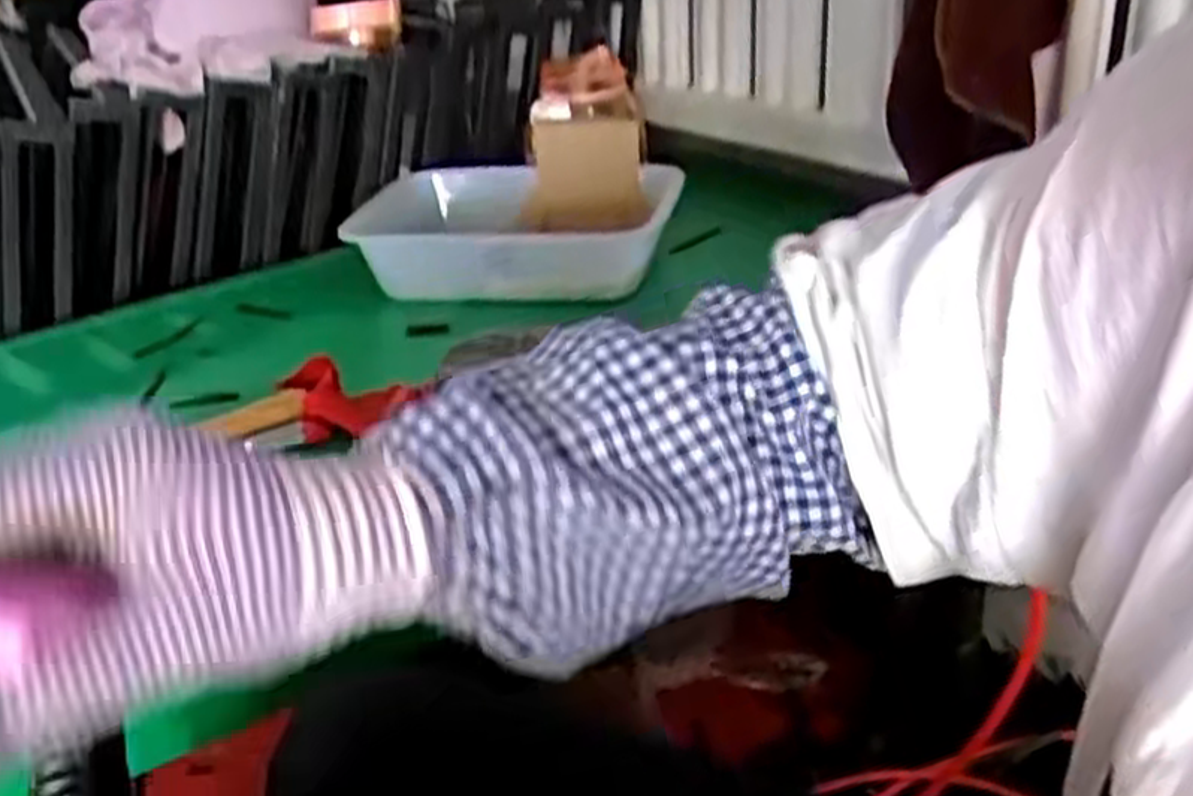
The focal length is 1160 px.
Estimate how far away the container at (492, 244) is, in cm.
106.7
